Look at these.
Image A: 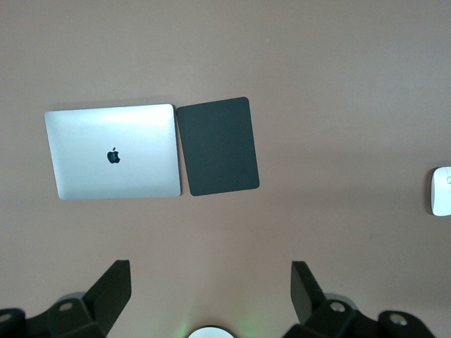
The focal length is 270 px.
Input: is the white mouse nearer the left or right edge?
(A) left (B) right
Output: (B) right
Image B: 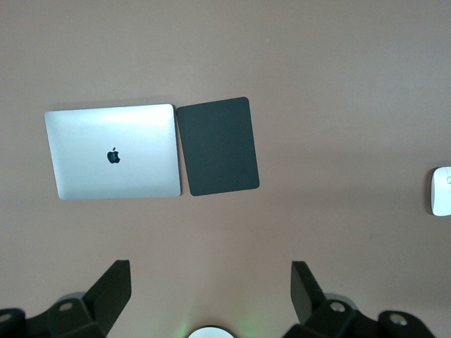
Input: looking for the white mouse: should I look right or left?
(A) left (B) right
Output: (B) right
